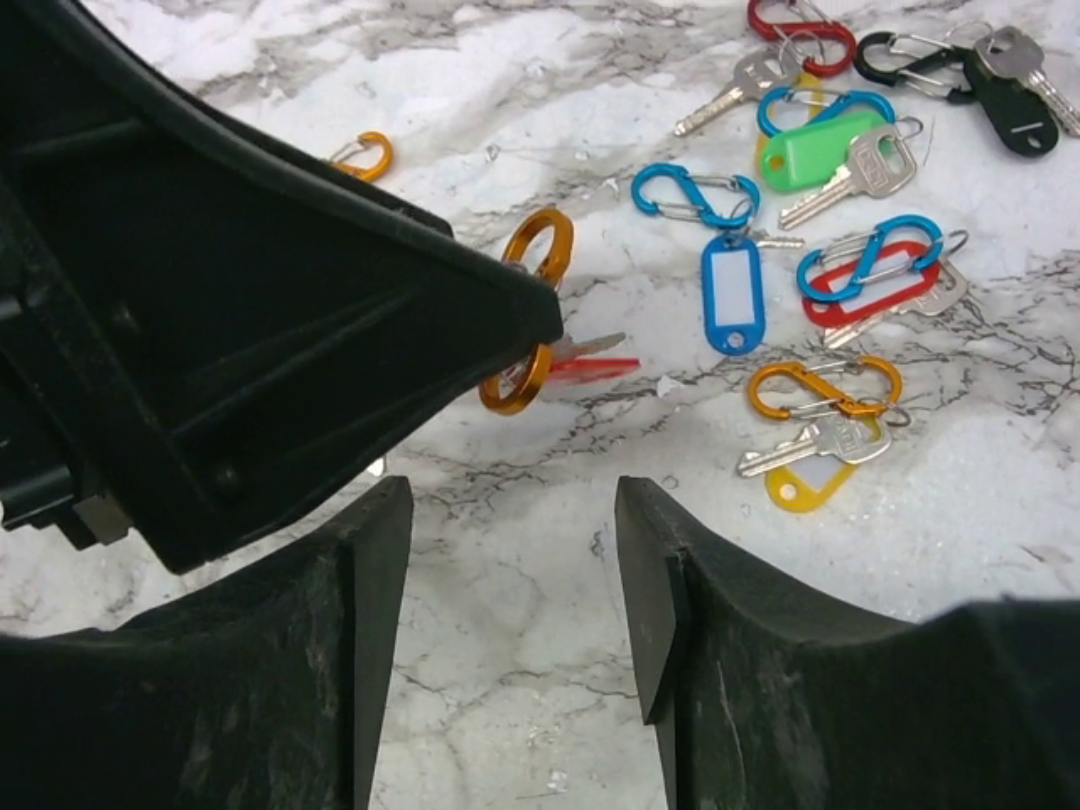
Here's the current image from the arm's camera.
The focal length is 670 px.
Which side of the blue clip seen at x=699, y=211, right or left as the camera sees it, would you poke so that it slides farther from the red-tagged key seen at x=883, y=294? Right
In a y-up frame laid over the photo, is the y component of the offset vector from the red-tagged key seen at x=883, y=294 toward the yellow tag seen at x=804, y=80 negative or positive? Positive
